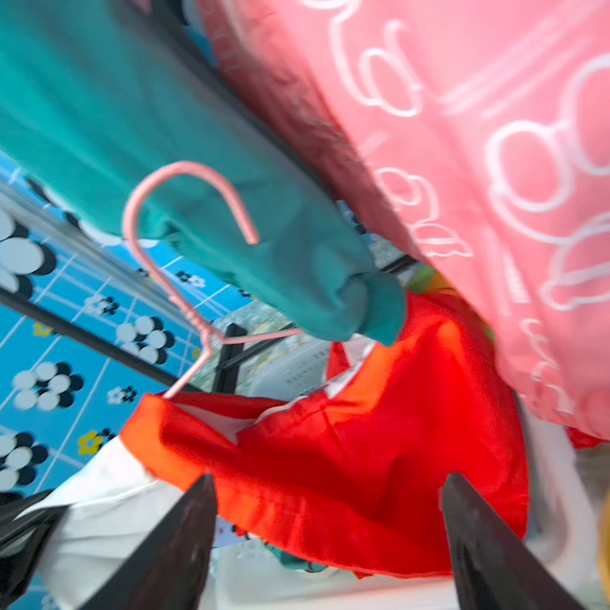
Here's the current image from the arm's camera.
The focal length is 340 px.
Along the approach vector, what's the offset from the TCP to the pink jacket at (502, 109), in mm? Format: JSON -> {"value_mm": 38}
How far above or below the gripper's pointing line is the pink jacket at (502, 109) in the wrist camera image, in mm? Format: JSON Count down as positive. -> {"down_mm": -89}
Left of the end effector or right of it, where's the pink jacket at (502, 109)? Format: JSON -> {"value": "right"}
